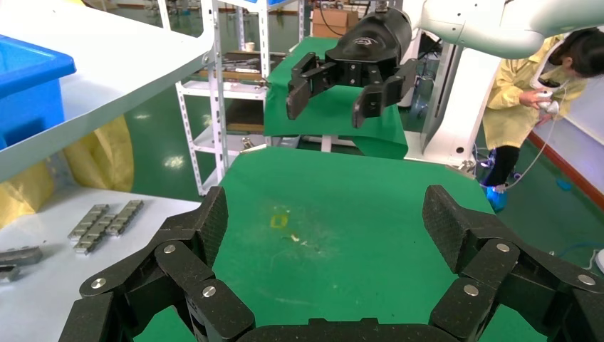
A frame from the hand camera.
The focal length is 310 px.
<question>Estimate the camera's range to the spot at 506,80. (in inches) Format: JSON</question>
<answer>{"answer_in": 65.1}</answer>
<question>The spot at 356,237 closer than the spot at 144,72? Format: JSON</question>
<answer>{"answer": false}</answer>
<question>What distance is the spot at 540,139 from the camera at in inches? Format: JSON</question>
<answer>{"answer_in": 113.6}</answer>
